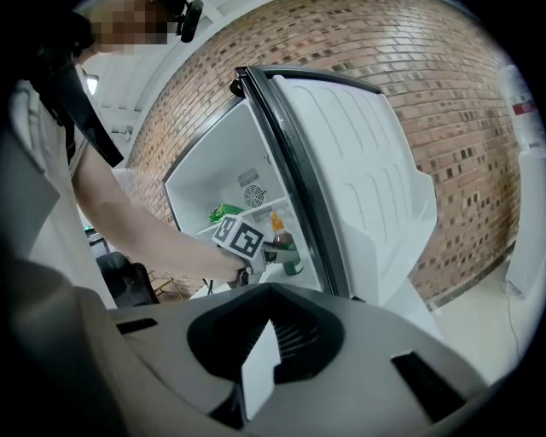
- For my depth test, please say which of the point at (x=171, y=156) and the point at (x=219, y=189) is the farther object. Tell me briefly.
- Looks like the point at (x=171, y=156).
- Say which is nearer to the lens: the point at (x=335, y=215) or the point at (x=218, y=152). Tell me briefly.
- The point at (x=335, y=215), by the look of it.
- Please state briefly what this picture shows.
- The picture shows a wide-angle view of a person reaching into an open white refrigerated compartment in front of a brick wall.
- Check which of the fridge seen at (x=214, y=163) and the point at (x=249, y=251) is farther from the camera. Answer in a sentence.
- It would be the fridge seen at (x=214, y=163).
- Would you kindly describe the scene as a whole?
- A person's arm extends from the left into an open white compartment with a dark-edged lid or door, which holds a green packet and a bottle with an orange top. A white object bearing a black square marker pattern is near the person's hand, and part of a grey device occupies the foreground. A brick wall stands behind, and the fisheye view darkens towards the corners.
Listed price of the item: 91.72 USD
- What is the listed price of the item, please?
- The listed price of the item is 91.72 USD.
